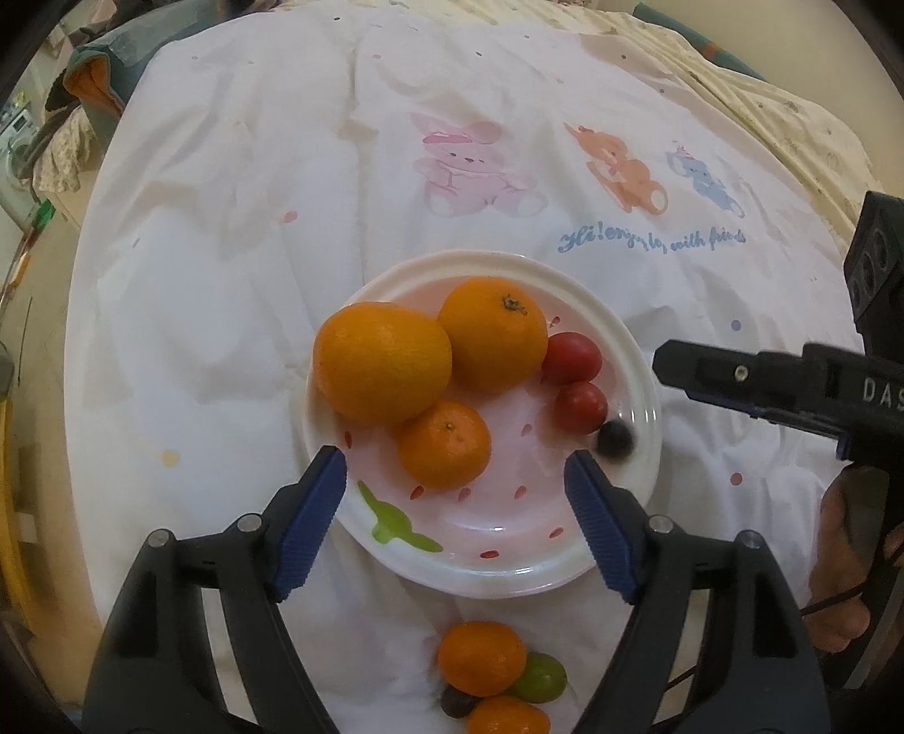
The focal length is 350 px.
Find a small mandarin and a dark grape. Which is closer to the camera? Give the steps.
Small mandarin: at (444, 444), depth ~ 15.5 cm
Dark grape: at (615, 439), depth ~ 17.7 cm
Comparison: 15.5 < 17.7
Closer: small mandarin
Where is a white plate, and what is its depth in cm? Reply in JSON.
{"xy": [498, 571], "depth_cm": 14.2}
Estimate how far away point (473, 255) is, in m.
0.213
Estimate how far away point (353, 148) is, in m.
0.246
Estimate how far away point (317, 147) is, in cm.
24.1
